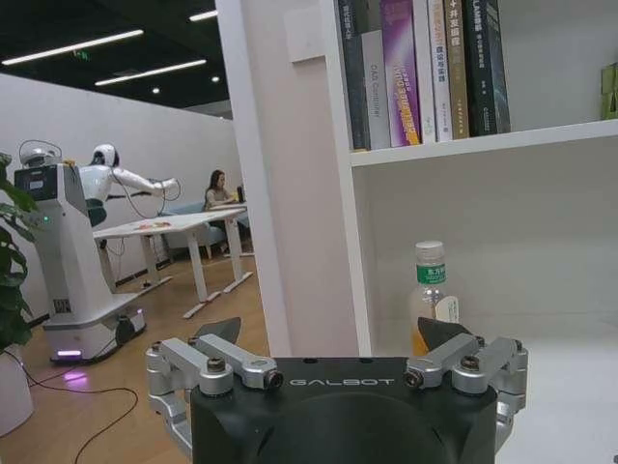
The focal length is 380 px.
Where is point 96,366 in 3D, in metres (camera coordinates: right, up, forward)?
(-1.388, -0.836, 2.429)

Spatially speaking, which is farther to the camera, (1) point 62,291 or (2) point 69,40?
(2) point 69,40

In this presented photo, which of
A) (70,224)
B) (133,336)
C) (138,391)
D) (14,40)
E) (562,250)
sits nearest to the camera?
(562,250)

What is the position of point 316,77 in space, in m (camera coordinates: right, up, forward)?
(0.010, 0.308, 0.732)

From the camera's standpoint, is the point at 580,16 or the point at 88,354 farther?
the point at 88,354

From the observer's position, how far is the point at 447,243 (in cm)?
73.8

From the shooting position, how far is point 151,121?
203.16 inches

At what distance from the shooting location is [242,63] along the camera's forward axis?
2.482ft

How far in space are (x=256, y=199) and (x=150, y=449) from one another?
54.54 inches

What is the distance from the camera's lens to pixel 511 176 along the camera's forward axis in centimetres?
68.9

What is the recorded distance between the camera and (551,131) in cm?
45.0

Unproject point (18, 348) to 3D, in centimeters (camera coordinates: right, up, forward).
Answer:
(-153.9, -58.6, 197.9)

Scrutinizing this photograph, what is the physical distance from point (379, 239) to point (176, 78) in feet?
22.467

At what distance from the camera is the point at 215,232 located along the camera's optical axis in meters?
5.202

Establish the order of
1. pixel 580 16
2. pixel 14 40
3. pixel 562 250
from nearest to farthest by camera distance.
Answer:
pixel 580 16, pixel 562 250, pixel 14 40

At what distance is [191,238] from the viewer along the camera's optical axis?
3184 mm

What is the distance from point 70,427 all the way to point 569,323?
2147mm

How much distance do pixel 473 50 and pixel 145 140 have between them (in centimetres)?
523.3

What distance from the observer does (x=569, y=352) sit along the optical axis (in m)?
0.588

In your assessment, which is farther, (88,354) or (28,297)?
(28,297)

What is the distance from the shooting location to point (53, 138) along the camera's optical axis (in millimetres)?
3788

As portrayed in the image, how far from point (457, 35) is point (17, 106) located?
4292 millimetres

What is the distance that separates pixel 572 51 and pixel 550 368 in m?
0.512
